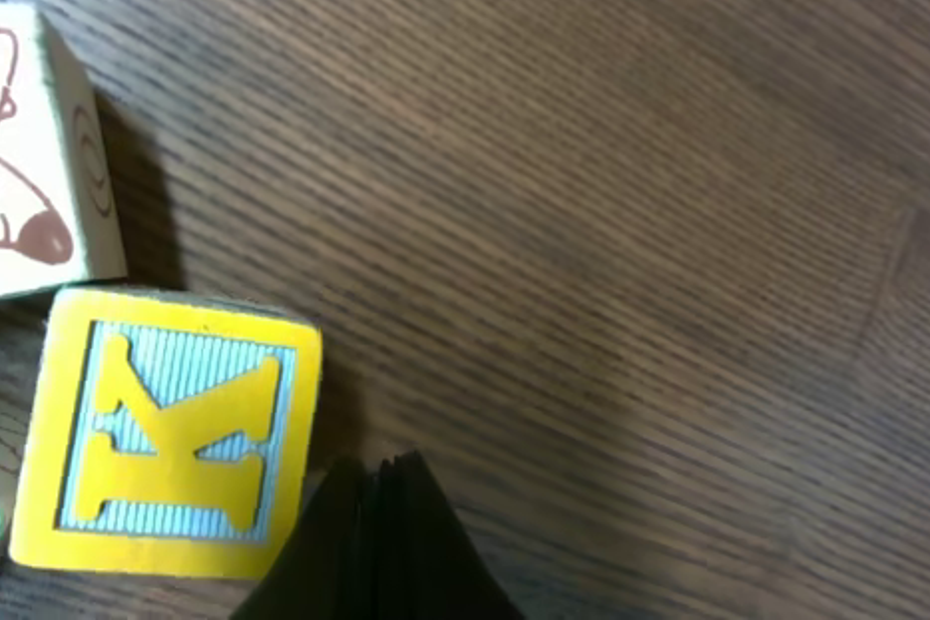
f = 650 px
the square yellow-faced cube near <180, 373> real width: 3 centimetres
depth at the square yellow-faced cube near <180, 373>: 7 centimetres
